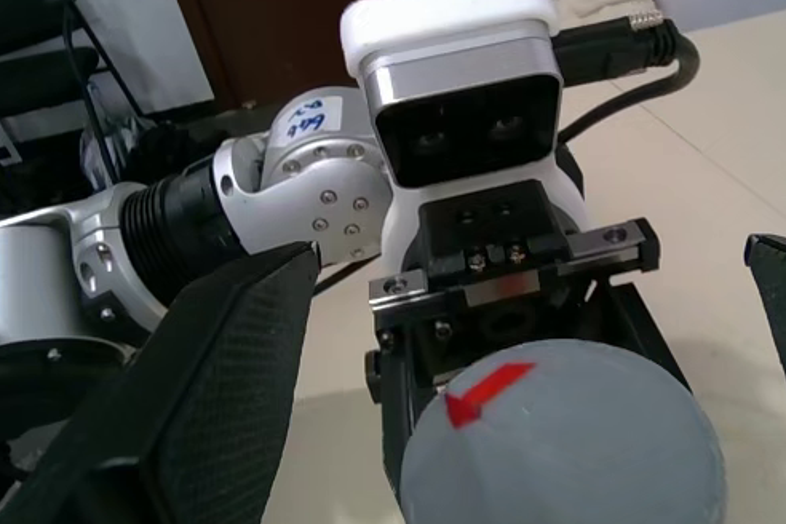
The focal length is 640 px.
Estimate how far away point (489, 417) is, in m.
0.099
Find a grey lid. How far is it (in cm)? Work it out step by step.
Pixel: (561, 470)
Edges: (403, 464), (724, 464)
Size in pixels = 724 - 403 = 321 px
True size ~ 4.9 cm
Depth = focal length * true size / size in pixels = 640 * 4.9 / 321 = 9.8 cm
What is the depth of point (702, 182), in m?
0.502
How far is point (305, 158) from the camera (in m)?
0.226
